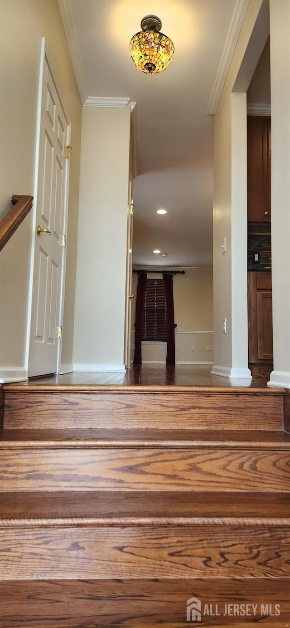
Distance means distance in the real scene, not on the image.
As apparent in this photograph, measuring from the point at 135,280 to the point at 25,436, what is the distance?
8.51 meters

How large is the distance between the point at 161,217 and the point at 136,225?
590 mm

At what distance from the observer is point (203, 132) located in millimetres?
4172

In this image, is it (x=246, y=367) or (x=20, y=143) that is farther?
(x=246, y=367)

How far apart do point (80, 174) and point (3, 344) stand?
7.66 ft

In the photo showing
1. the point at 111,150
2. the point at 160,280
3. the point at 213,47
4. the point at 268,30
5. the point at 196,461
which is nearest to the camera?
the point at 196,461

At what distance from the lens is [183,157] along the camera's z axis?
4.72 m

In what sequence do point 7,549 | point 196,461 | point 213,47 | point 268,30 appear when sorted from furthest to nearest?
1. point 213,47
2. point 268,30
3. point 196,461
4. point 7,549

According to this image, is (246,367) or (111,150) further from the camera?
(111,150)

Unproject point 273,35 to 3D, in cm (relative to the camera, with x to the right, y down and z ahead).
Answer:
(65, -141, 194)

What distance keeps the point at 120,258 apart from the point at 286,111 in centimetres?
202

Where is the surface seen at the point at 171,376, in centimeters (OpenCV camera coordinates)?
(20, 48, 290)

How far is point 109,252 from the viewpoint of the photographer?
3555mm

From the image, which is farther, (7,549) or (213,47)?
(213,47)

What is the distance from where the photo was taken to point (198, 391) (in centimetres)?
168

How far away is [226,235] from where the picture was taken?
3.10 m

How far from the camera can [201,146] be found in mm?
4445

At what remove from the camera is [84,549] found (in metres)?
1.08

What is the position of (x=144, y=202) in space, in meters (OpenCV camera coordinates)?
(0.00, -1.76, 6.05)

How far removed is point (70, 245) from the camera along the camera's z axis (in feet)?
10.6

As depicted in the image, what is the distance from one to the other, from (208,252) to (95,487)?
25.1 ft

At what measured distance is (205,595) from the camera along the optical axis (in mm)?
1017

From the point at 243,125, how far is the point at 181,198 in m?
2.90
